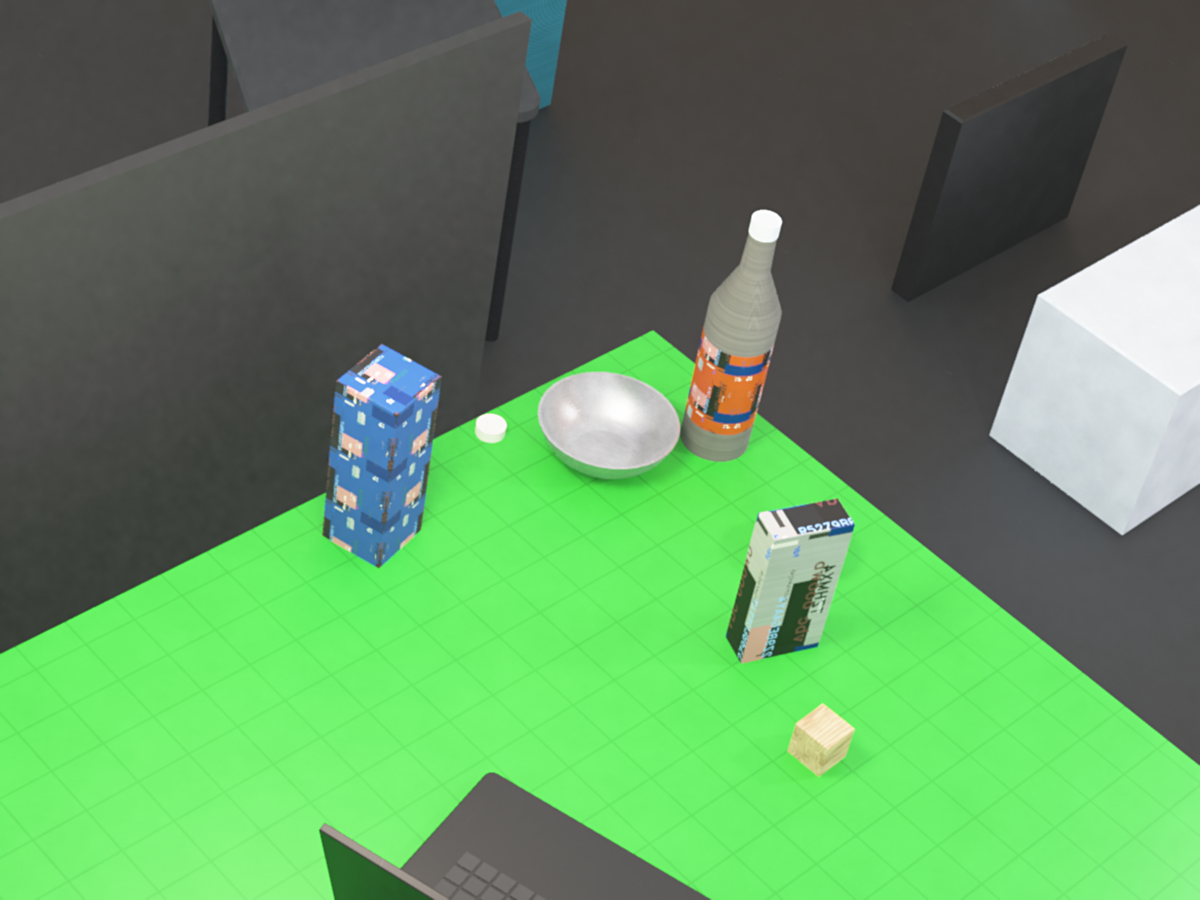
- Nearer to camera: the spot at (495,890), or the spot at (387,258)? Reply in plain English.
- It's the spot at (495,890).
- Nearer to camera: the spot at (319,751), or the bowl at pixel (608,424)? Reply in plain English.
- It's the spot at (319,751).
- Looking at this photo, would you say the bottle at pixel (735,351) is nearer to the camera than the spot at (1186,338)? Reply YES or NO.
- YES.
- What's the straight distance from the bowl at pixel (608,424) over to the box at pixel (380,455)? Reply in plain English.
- ~1.2 feet
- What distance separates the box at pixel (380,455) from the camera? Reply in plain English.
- That's 7.4 feet.
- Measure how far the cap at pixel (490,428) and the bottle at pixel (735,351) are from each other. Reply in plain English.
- Roughly 0.9 feet.
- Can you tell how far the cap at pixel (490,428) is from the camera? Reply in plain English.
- Roughly 8.3 feet from the viewpoint.
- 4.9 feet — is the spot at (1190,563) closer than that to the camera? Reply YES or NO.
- NO.
